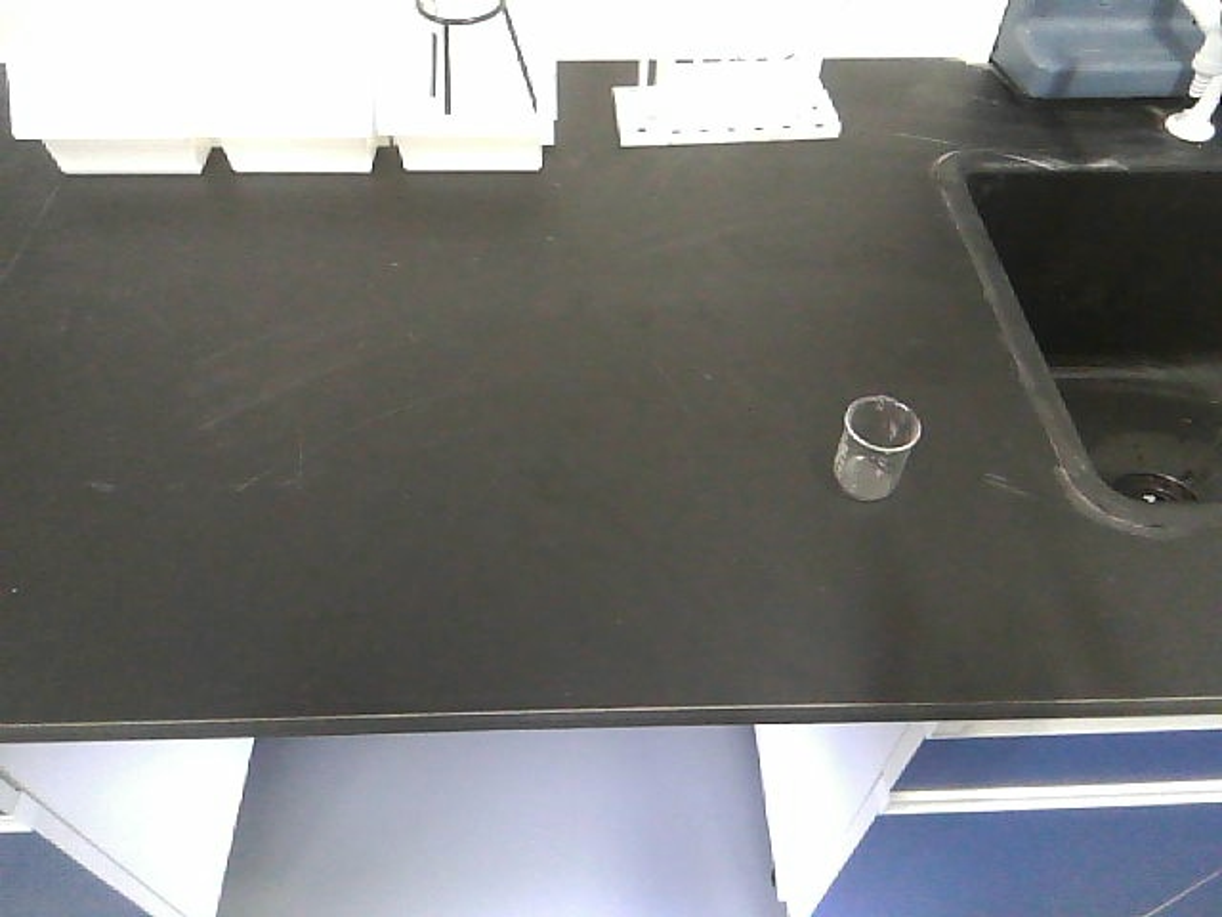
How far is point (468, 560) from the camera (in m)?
0.61
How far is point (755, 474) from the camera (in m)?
0.66
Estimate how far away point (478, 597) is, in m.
0.59
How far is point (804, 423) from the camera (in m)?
0.69
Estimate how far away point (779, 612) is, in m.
0.59
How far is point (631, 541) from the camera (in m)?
0.63
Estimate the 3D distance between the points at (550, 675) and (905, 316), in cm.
41.9
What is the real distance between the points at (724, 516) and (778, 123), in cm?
49.5
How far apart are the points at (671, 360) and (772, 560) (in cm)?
19.8
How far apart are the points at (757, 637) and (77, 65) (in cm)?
83.3
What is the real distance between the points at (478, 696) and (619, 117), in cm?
62.2
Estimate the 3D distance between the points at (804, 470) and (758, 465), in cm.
3.2
